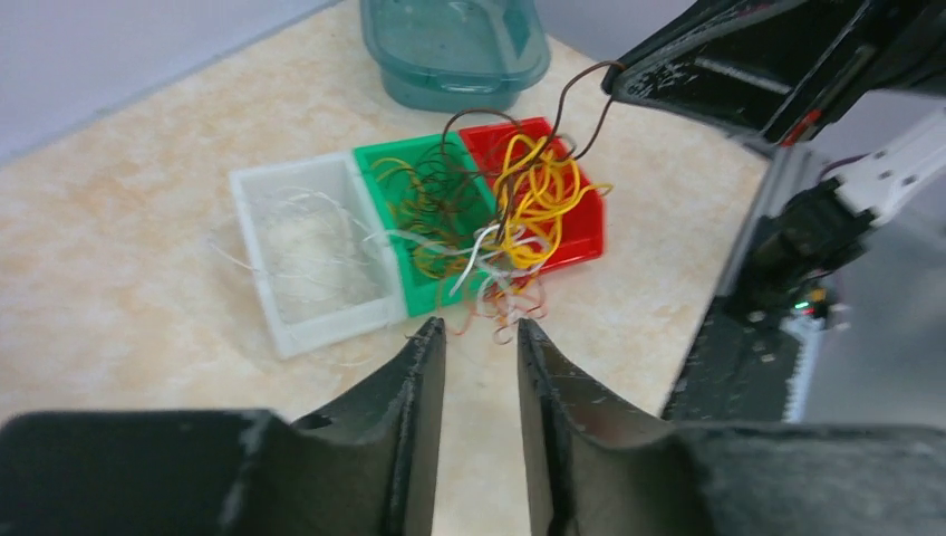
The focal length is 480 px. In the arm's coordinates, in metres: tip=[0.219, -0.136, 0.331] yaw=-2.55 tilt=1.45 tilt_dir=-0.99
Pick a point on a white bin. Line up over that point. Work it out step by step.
White bin: at (329, 290)
Spot straight below the gripper: (433, 493)
Error right in the image: about -0.117 m
Error up in the image: about 0.187 m
Image right, in the arm's axes = (cos(yaw), sin(yaw)) = (cos(-2.55), sin(-2.55)) = (-0.830, -0.558)
Image up, in the arm's axes = (-sin(yaw), cos(yaw)) = (0.558, -0.830)
Move = error right * image right + error up * image up = -0.117 * (-0.830, -0.558) + 0.187 * (0.558, -0.830) = (0.201, -0.090) m
Goal = tip + move = (0.219, -0.136) + (0.201, -0.090) = (0.420, -0.226) m
Length of the move = sqrt(0.201^2 + (-0.090)^2) = 0.220 m
Lined up to begin with (within 0.02 m)? 0.220 >= 0.02, so no
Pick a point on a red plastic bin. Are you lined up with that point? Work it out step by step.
Red plastic bin: at (488, 139)
Spot straight below the gripper: (433, 493)
Error right in the image: about 0.039 m
Error up in the image: about 0.365 m
Image right, in the arm's axes = (cos(yaw), sin(yaw)) = (cos(-2.55), sin(-2.55)) = (-0.830, -0.558)
Image up, in the arm's axes = (-sin(yaw), cos(yaw)) = (0.558, -0.830)
Move = error right * image right + error up * image up = 0.039 * (-0.830, -0.558) + 0.365 * (0.558, -0.830) = (0.171, -0.325) m
Goal = tip + move = (0.219, -0.136) + (0.171, -0.325) = (0.390, -0.461) m
Length of the move = sqrt(0.171^2 + (-0.325)^2) = 0.367 m
Lined up (within 0.02 m)? 0.367 >= 0.02, so no
